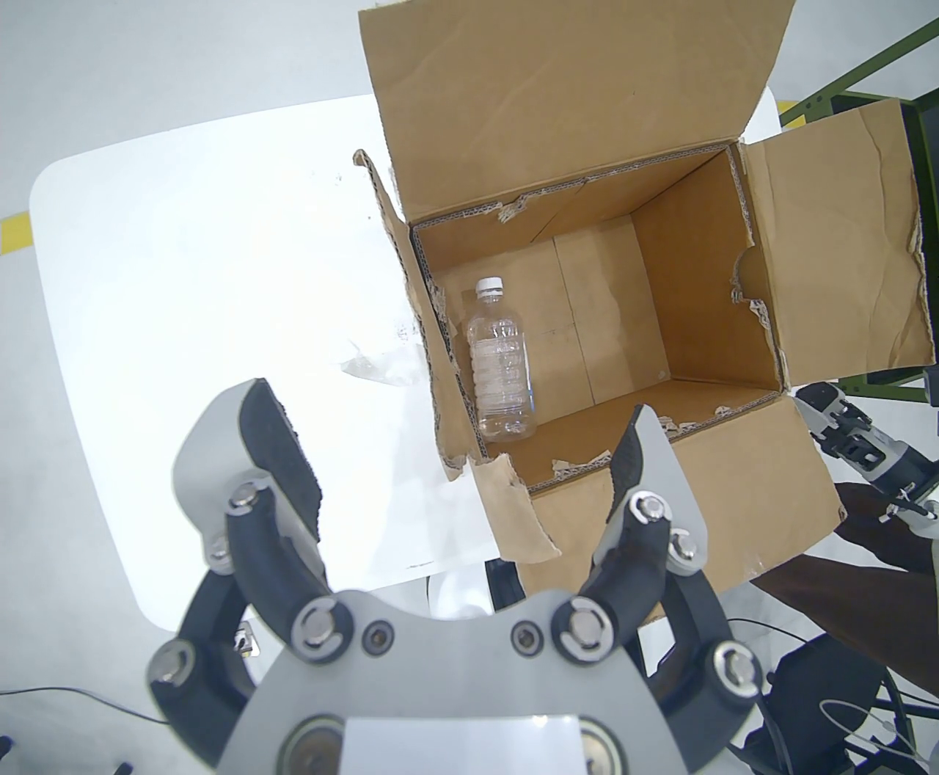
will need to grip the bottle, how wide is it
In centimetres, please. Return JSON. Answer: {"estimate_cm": 6}
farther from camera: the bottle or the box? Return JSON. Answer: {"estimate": "bottle"}
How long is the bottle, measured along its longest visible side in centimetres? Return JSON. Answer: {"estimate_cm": 18}
